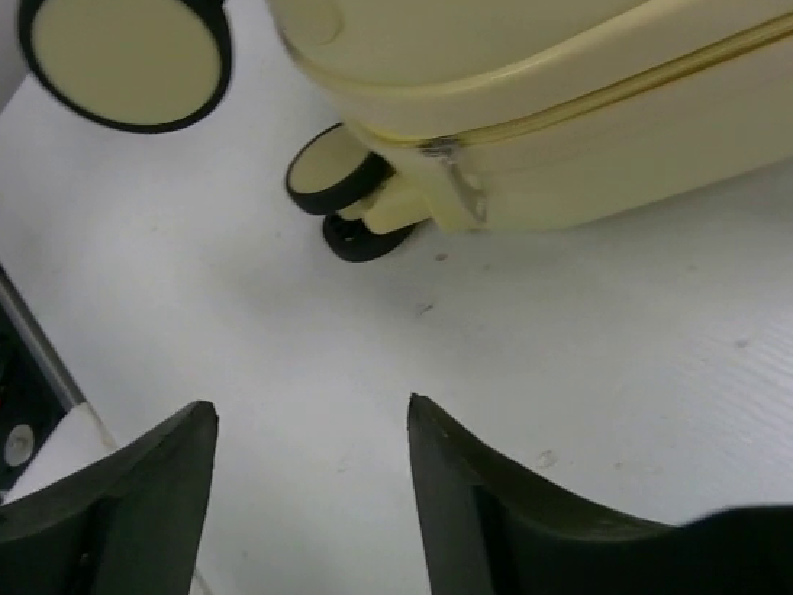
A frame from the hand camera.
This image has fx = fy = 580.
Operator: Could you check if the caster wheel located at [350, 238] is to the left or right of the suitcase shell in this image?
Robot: Left
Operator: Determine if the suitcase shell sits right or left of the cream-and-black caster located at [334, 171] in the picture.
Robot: Right
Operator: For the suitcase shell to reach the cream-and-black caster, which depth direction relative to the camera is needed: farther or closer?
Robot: Farther
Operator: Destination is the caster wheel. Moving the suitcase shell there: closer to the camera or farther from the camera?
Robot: Farther
